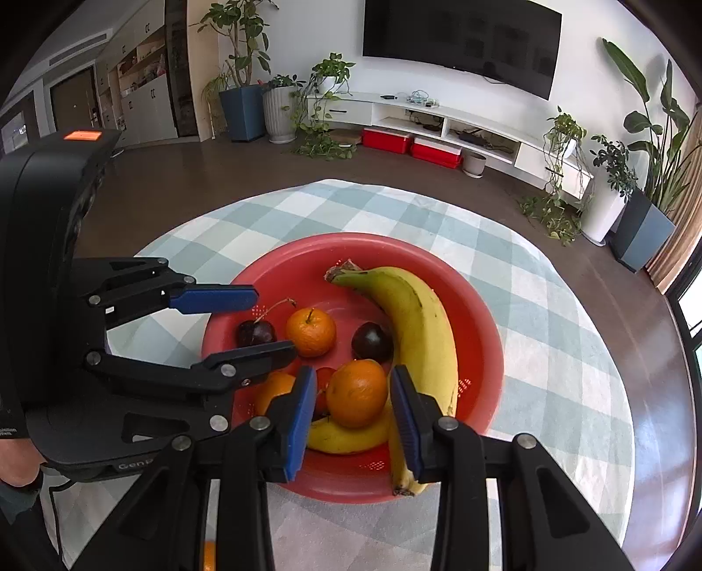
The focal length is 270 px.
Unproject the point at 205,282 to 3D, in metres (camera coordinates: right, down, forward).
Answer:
(-0.154, -0.024, 0.253)

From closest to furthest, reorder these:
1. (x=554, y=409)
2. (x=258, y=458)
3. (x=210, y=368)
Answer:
(x=258, y=458)
(x=210, y=368)
(x=554, y=409)

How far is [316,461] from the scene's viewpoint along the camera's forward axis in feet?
0.44

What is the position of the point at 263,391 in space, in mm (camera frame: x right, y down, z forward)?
(-53, 52, 150)

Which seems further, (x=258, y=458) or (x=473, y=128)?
(x=473, y=128)

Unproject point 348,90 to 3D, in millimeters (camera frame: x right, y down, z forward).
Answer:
(-26, -1674, 1609)

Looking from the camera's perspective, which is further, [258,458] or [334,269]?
[334,269]

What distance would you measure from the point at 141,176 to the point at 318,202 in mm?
2617

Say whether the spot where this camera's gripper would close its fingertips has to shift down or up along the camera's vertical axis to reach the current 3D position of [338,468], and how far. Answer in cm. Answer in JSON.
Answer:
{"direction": "down", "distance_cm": 5.2}

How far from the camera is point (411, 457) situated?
0.231 ft

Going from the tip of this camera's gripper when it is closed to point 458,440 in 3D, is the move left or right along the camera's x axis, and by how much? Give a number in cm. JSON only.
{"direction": "right", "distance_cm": 2.9}

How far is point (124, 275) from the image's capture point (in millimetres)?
108

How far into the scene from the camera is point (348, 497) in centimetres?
10.3

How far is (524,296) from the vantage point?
0.26 metres

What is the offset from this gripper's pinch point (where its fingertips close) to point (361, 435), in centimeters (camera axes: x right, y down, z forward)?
(0.5, 4.2, 1.9)

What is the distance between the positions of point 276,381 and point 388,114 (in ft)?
7.05

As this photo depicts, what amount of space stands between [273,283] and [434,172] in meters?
1.71

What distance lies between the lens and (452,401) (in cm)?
11.8

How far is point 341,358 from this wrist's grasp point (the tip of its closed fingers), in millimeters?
81

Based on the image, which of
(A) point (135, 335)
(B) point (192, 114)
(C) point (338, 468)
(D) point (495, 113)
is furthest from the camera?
(B) point (192, 114)

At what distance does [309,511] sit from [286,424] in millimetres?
113

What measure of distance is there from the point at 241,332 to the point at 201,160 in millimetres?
2355

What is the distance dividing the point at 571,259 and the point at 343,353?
155.4 cm

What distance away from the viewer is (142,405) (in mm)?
70

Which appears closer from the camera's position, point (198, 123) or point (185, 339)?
point (185, 339)

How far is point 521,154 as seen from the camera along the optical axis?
3.952ft

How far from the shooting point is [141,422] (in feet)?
0.22
